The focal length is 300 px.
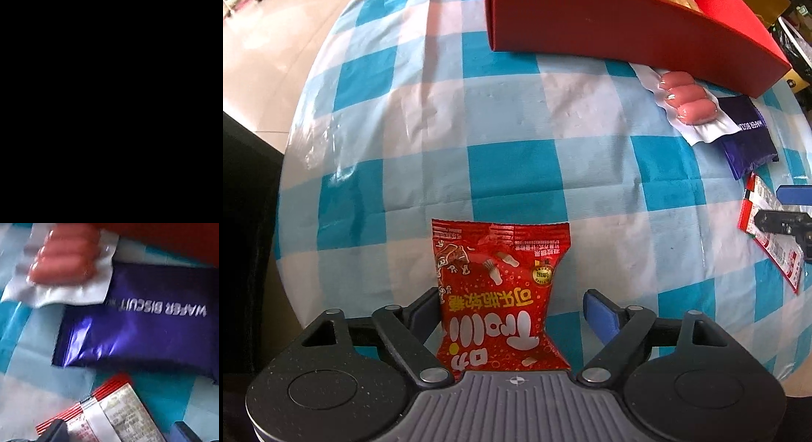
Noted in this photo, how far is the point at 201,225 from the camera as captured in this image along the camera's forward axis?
0.160 meters

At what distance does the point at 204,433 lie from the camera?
15.9 centimetres

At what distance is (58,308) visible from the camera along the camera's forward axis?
0.194 meters

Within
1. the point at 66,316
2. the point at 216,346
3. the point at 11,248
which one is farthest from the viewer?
the point at 11,248

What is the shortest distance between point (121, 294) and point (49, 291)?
1.77 inches

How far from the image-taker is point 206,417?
0.161 metres

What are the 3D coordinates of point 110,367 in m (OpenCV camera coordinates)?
(0.001, 0.020, 0.170)

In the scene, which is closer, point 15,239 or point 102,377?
point 102,377

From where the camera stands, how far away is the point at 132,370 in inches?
6.63

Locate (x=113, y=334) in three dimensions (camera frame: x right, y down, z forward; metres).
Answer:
(0.002, 0.001, 0.171)

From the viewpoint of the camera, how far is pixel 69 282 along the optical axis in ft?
0.611

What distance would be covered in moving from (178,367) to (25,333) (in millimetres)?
98

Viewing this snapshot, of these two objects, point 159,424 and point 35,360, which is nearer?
point 159,424

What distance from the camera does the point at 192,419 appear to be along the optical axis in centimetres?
16.2

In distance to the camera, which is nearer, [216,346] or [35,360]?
[216,346]

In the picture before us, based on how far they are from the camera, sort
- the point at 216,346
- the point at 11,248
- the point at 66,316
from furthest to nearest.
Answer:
the point at 11,248 → the point at 66,316 → the point at 216,346

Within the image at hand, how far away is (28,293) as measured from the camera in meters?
0.188

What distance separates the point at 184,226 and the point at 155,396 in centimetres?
10.0

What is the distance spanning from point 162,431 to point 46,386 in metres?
0.073

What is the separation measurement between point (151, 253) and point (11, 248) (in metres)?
0.105

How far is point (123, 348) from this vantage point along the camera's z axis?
0.547ft

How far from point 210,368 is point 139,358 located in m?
0.039

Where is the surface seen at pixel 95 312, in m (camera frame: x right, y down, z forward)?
(-0.008, -0.012, 0.178)
